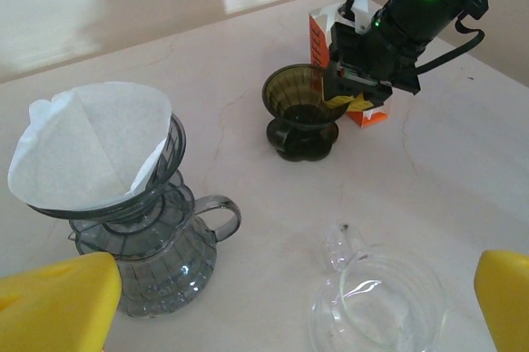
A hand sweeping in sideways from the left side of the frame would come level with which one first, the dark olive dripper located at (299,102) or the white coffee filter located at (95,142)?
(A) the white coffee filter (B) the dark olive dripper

A

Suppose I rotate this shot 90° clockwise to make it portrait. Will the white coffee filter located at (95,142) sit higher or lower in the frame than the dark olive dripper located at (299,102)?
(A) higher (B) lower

A

